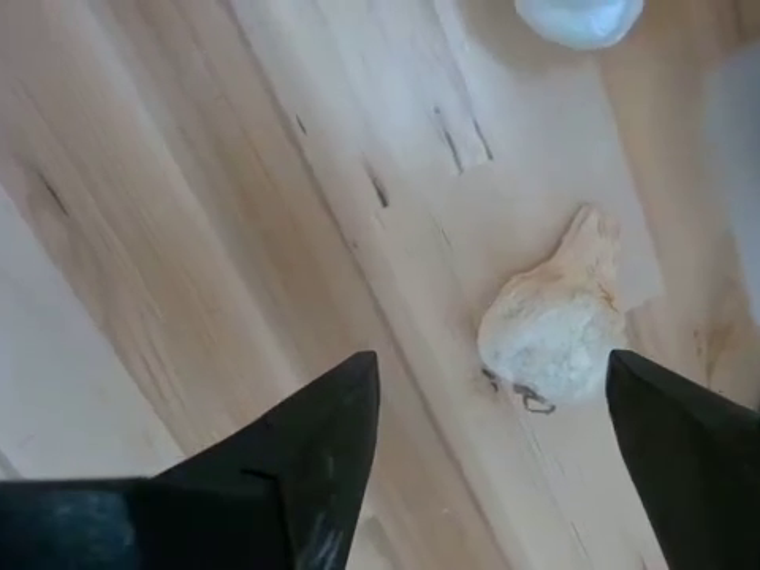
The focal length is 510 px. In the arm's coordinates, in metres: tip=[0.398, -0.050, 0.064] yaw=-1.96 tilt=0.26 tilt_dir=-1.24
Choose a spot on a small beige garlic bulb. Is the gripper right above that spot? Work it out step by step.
Small beige garlic bulb: pixel (551, 336)
Spot straight below the gripper: (442, 308)
Offset right in the picture ≈ 0.024 m
Offset up in the picture ≈ -0.001 m
Picture right, in the arm's axes = (cos(yaw), sin(yaw)) = (cos(-1.96), sin(-1.96)) = (-0.379, -0.925)
Picture up, in the arm's axes = (-sin(yaw), cos(yaw)) = (0.925, -0.379)
Move = offset right × picture right + offset up × picture up = 0.024 × (-0.379, -0.925) + (-0.001) × (0.925, -0.379) = (-0.010, -0.022) m
New position = tip + move = (0.398, -0.050) + (-0.010, -0.022) = (0.388, -0.072) m
Length of the move = √((-0.010)² + (-0.022)²) = 0.024 m
Lined up (within 0.02 m)? 0.024 ≥ 0.02, so no
